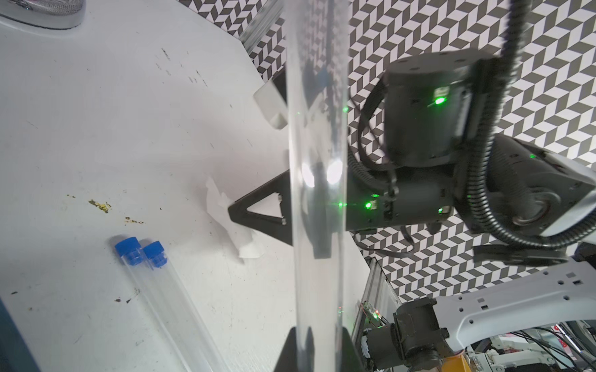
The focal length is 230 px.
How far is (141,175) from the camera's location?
241mm

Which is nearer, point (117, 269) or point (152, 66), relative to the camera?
point (117, 269)

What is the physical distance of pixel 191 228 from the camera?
0.828 ft

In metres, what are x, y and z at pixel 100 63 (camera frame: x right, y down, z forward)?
(-0.222, -0.128, 0.275)

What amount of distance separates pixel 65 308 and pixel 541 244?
13.12 inches

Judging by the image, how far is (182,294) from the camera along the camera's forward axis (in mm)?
210

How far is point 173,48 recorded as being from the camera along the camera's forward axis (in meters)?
0.399

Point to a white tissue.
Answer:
(248, 246)

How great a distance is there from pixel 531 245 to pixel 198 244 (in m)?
0.294

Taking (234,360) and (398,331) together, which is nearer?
(234,360)

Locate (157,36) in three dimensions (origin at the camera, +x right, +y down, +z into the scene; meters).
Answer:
(-0.218, -0.217, 0.382)

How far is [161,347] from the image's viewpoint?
17.7 cm

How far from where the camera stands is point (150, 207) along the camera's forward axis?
23.0 centimetres

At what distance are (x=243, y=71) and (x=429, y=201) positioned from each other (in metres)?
0.536

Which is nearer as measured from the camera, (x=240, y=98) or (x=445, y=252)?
(x=240, y=98)

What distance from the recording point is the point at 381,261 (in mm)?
636

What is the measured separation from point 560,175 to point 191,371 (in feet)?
1.044

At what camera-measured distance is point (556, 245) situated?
150 millimetres
